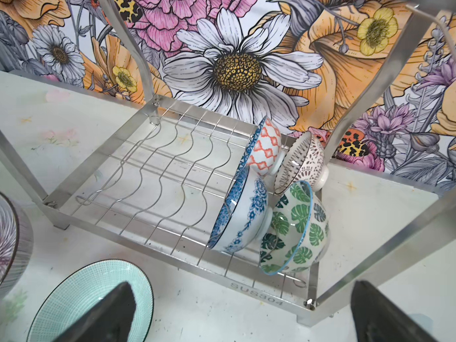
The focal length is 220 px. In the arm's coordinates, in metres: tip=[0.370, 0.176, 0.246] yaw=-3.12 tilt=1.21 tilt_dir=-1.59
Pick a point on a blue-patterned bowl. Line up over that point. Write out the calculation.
Blue-patterned bowl: pixel (84, 288)
Going straight down, the gripper lands: below the image
Gap right in the image ≈ -0.158 m
Gap up in the image ≈ 0.052 m
Image right, in the arm's axes = (cos(yaw), sin(yaw)) = (cos(-3.12), sin(-3.12)) = (-1.000, -0.022)
Image up, in the arm's axes = (-sin(yaw), cos(yaw)) = (0.022, -1.000)
Move = gap right · image right + gap up · image up = -0.158 · (-1.000, -0.022) + 0.052 · (0.022, -1.000) = (0.159, -0.049) m
Goal = tip + move = (0.370, 0.176) + (0.159, -0.049) = (0.529, 0.127) m
Length of the move = √(0.159² + (-0.049)²) = 0.166 m
Already lined up (within 0.02 m)? 0.166 ≥ 0.02, so no
